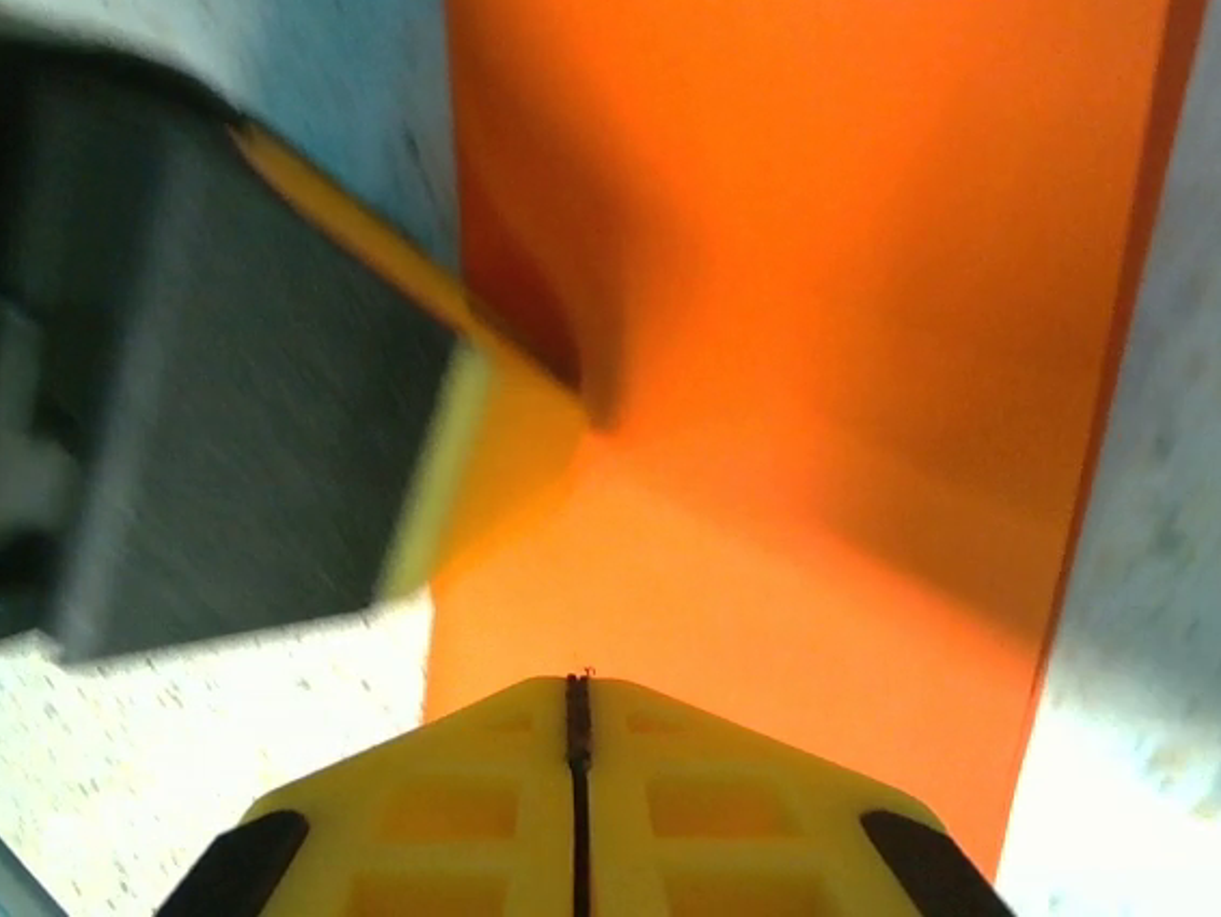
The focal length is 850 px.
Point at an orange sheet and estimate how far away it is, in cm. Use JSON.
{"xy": [812, 145], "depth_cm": 11.4}
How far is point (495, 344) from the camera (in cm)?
10.6
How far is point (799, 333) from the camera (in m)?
0.12
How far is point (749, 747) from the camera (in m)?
0.07
